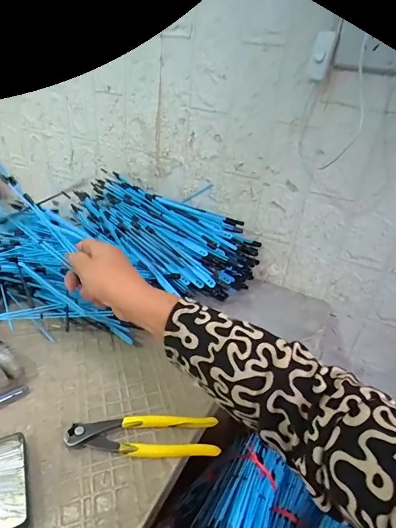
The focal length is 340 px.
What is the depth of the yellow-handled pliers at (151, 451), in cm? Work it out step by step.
Opposite edges: (66, 446), (217, 446)
Actual span across the view: about 17.0 cm
Span in pixels = 217 - 66 = 151 px
Distance = focal length * actual span / span in pixels = 340 * 17.0 / 151 = 38.3 cm
